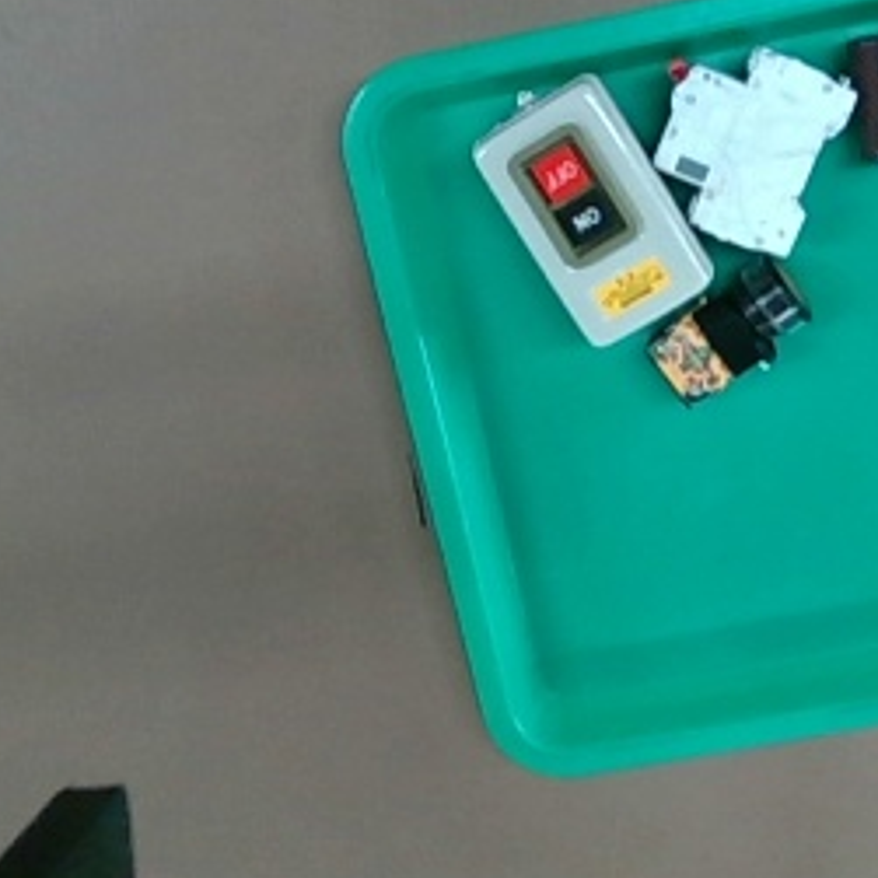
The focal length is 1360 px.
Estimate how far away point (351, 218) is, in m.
0.59
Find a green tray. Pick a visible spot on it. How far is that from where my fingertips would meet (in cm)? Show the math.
Where the fingertips would meet: at (541, 807), depth ≈ 16.4 cm
Green tray: at (799, 557), depth ≈ 62.3 cm
Ahead = object depth - fingertip depth = 62.3 - 16.4 = 45.9 cm
Right of the fingertips ≈ 9.0 cm
Down from the fingertips ≈ 5.9 cm
Distance = √(ahead² + right² + down²) = √(45.9² + 9.0² + 5.9²) = 47.1 cm
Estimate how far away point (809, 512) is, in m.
0.62
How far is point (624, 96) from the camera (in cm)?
56.9
